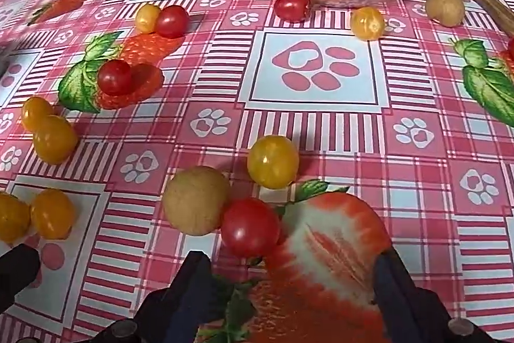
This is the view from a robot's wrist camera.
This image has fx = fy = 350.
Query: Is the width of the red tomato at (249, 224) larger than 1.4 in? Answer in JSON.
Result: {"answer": false}
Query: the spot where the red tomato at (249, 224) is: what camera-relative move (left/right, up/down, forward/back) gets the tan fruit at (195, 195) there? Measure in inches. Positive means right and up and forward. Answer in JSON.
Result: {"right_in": 0.8, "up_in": -0.4, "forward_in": -0.1}
